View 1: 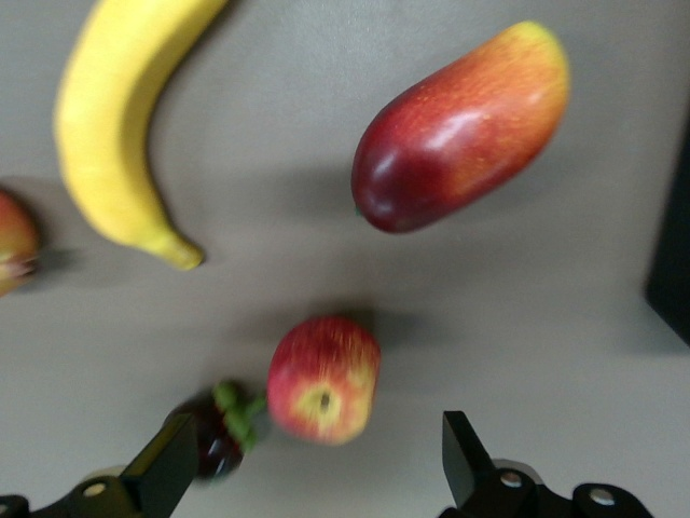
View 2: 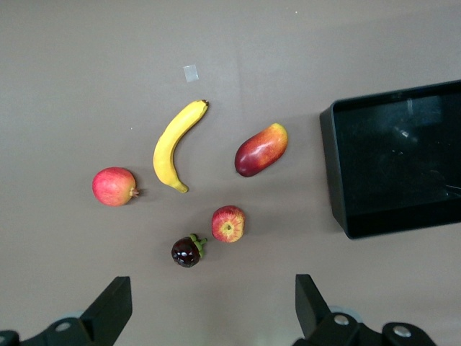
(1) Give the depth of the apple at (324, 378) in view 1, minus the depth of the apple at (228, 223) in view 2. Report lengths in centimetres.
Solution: -30.0
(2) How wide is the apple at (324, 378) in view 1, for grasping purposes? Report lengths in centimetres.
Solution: 6.3
